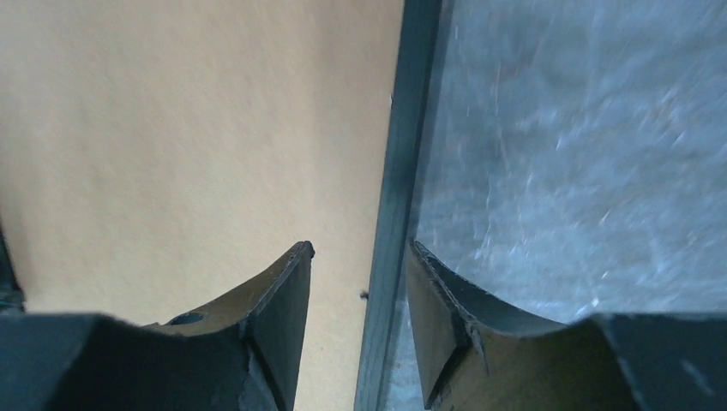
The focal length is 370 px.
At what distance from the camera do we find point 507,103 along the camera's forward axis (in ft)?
0.58

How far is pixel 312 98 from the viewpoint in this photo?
0.630ft

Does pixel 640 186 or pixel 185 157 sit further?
pixel 185 157

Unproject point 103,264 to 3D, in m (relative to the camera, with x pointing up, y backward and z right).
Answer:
(-0.043, -0.278, -0.196)

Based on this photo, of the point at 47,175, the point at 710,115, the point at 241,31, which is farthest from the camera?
the point at 47,175

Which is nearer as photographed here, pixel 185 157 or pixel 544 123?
pixel 544 123

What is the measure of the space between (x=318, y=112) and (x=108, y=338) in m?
0.17

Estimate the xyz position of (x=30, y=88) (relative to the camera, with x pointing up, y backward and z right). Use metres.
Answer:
(0.078, -0.243, -0.219)

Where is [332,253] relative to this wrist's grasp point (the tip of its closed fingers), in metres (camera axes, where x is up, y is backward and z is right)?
(-0.011, -0.072, -0.016)

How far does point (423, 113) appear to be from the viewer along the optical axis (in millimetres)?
188

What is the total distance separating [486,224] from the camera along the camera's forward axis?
0.20 m

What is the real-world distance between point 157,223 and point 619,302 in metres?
0.28

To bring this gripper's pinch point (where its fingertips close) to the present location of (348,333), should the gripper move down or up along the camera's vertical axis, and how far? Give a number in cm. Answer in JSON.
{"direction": "down", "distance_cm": 6.7}

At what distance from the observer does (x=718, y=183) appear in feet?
0.54

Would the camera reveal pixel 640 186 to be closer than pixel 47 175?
Yes

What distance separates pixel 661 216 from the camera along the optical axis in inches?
6.87

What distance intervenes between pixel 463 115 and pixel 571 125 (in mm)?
50

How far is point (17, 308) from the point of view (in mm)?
325

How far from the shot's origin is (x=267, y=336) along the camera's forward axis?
0.232ft

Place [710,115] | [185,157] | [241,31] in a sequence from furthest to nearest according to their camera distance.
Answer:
[185,157] → [241,31] → [710,115]

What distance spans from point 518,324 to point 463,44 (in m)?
0.14

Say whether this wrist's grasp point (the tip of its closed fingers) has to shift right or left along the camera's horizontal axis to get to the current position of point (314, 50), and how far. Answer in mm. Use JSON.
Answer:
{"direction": "left", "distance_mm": 22}

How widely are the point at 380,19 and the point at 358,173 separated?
76mm

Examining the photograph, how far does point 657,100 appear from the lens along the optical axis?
6.32 inches

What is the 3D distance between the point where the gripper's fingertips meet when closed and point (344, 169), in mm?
64

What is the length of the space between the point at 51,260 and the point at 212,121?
204 mm

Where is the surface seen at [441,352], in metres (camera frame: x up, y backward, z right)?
(-0.029, -0.074, 0.016)
